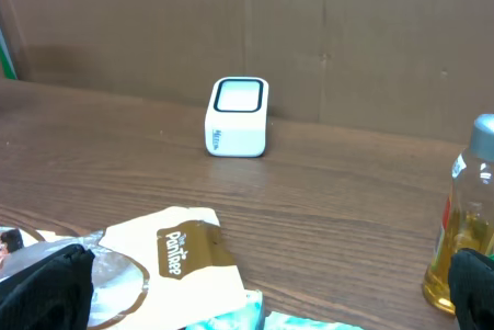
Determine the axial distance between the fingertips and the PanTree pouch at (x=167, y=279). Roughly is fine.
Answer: 14cm
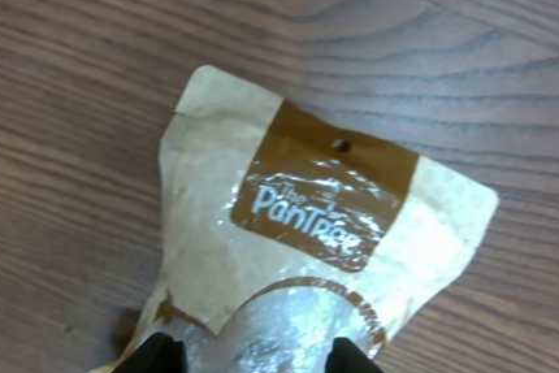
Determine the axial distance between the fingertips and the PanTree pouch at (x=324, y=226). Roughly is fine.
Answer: 10cm
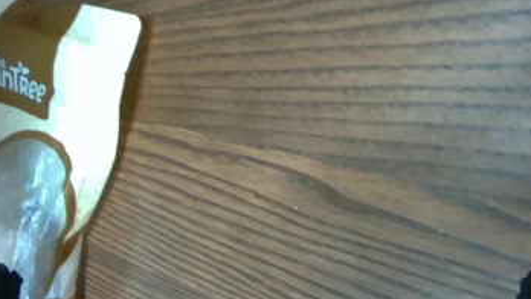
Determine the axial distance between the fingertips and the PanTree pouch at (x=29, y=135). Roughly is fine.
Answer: 16cm
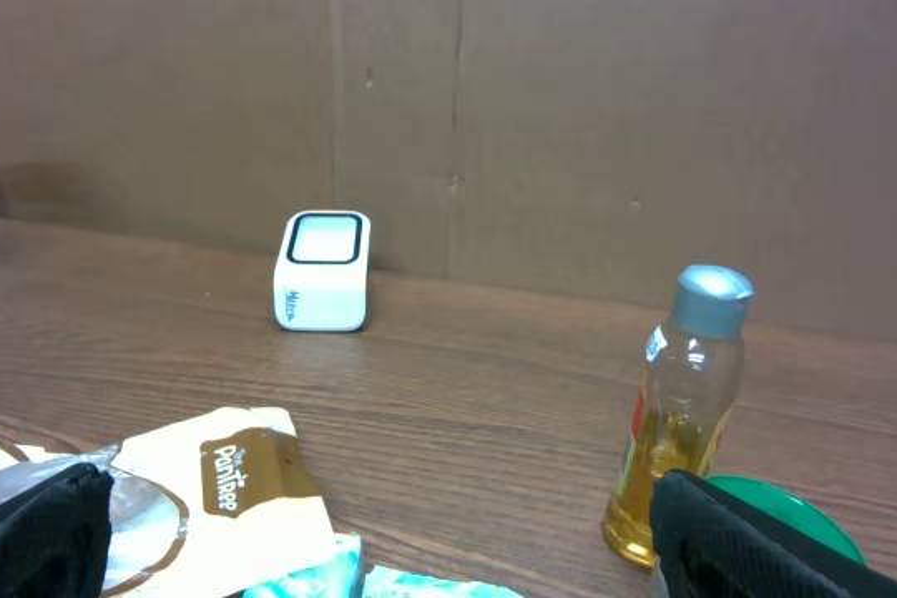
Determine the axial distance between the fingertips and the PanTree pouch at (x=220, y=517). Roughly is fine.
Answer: 14cm
